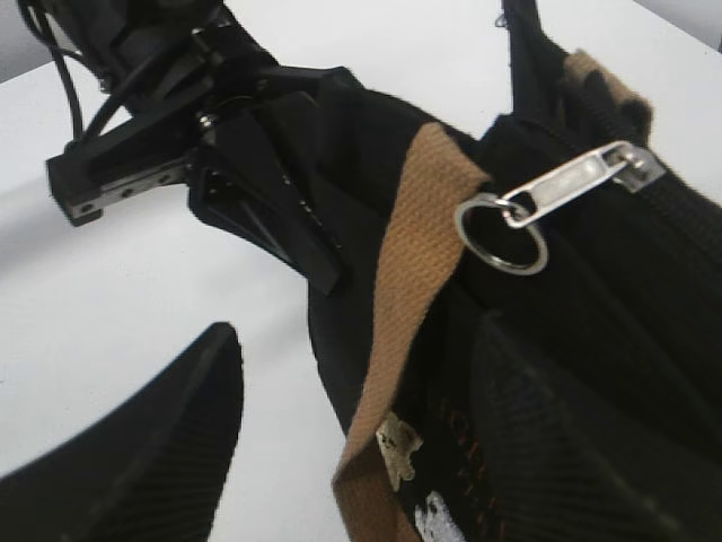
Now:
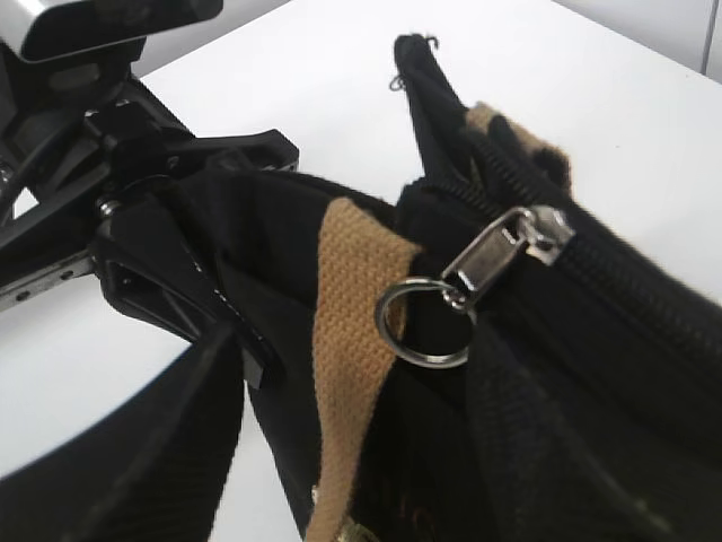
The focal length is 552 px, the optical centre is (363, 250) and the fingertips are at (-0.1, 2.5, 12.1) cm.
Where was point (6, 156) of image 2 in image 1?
[110, 66]
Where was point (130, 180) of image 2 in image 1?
[224, 97]
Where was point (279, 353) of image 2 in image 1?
[352, 261]
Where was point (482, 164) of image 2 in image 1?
[574, 105]
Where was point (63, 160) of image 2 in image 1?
[168, 73]
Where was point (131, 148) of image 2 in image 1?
[233, 66]
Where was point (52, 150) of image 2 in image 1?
[161, 62]
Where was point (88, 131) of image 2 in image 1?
[196, 47]
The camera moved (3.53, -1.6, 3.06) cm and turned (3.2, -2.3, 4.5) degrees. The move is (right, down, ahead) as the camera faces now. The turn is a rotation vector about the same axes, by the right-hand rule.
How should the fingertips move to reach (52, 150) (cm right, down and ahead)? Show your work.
Same point in image 1: (161, 62)
Lens distortion: small
Without the rotation = (161, 62) rotated by (-3.2, 2.3, -4.5) degrees = (176, 113)
Shift in x = 176 − 52 = 124 px
Pixels from centre = 176 − 363 = -187 px
Depth = (focal length × move right − pixels from centre × move ahead) / shift = (552 × 3.53 − (-187) × 3.06) / 124 = (1948.56 − (-572.22)) / 124 = 2520.78 / 124 = 20.3 cm
Right of the camera ≈ -11.3 cm
Down from the camera ≈ -3.6 cm
Offset = (right, down, depth) − fingertips = (-11.3, -3.6, 20.3) − (-0.1, 2.5, 12.1) = (-11.2, -6.1, 8.2) cm
If I closed now, would that point be between the fingertips? no
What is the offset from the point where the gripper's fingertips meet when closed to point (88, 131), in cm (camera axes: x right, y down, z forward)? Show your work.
Same point in image 1: (196, 47)
Lens distortion: small
Without the rotation = (196, 47) rotated by (-3.2, 2.3, -4.5) degrees = (209, 96)
Shift in x = 209 − 88 = 121 px
Pixels from centre = 209 − 363 = -154 px
Depth = (focal length × move right − pixels from centre × move ahead) / shift = (552 × 3.53 − (-154) × 3.06) / 121 = (1948.56 − (-471.24)) / 121 = 2419.8 / 121 = 20.0 cm
Right of the camera = (x − centre x) × depth / focal length = (88 − 363) × 20.0 / 552 = -10.0 cm
Down from the camera = (y − centre y) × depth / focal length = (131 − 250) × 20.0 / 552 = -4.3 cm
Offset = (right, down, depth) − fingertips = (-10.0, -4.3, 20.0) − (-0.1, 2.5, 12.1) = (-9.9, -6.8, 7.9) cm
If I closed now, would that point be between the fingertips? no
